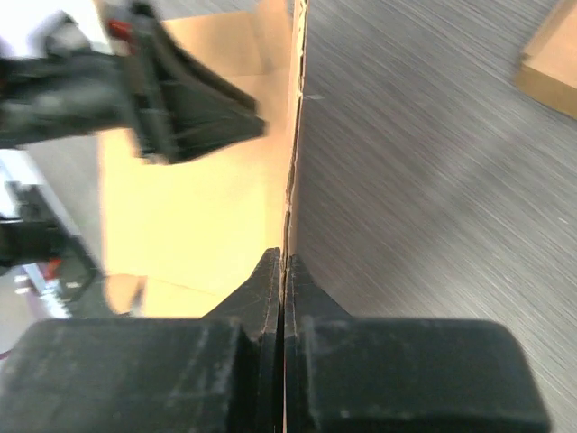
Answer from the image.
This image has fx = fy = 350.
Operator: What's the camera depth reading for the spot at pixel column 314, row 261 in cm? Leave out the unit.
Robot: 37.6
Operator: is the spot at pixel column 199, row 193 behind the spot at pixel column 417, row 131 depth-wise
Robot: yep
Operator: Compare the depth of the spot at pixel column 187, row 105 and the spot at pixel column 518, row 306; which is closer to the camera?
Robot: spot at pixel column 187, row 105
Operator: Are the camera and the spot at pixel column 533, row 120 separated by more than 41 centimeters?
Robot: nope
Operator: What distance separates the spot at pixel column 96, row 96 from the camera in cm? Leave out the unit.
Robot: 23.2
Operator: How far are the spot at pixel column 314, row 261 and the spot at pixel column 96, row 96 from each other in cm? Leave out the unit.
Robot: 24.6
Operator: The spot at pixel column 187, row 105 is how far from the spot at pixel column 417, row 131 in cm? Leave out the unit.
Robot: 21.0
